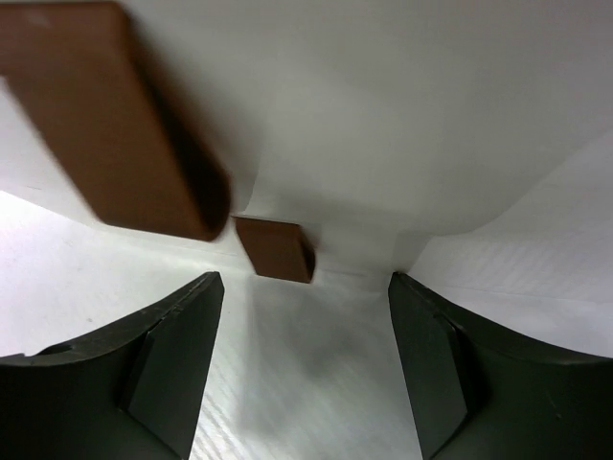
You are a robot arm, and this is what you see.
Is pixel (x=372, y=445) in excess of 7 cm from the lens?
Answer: yep
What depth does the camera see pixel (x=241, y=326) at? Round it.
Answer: About 16 cm from the camera.
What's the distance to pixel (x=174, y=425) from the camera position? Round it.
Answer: Looks like 10 cm.
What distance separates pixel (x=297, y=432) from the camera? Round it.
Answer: Maybe 15 cm.
